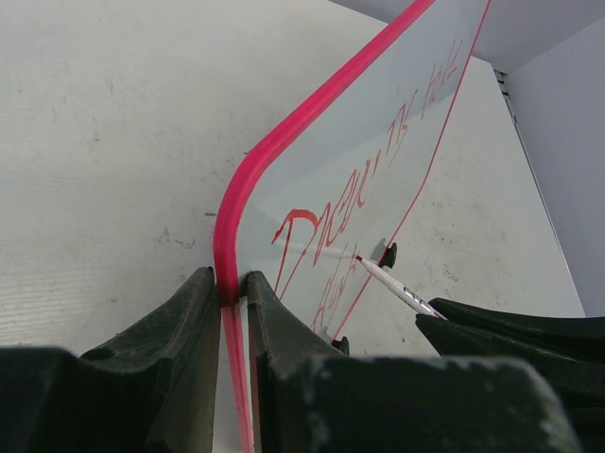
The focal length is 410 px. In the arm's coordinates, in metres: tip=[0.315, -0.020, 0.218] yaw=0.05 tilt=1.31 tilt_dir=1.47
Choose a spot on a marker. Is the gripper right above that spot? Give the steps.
Marker: pixel (410, 301)
Going straight down, the gripper lands at: (105, 339)
Gap right in the image: about 0.196 m
Gap up in the image: about 0.029 m
Image right, in the arm's axes = (cos(yaw), sin(yaw)) = (cos(0.05), sin(0.05)) = (0.999, 0.050)
Image up, in the arm's axes = (-sin(yaw), cos(yaw)) = (-0.050, 0.999)
Move = gap right * image right + gap up * image up = 0.196 * (0.999, 0.050) + 0.029 * (-0.050, 0.999) = (0.194, 0.039) m
New position = tip + move = (0.315, -0.020) + (0.194, 0.039) = (0.509, 0.019) m
Distance to move = sqrt(0.194^2 + 0.039^2) = 0.198 m
Lined up (within 0.02 m)? 0.198 >= 0.02, so no
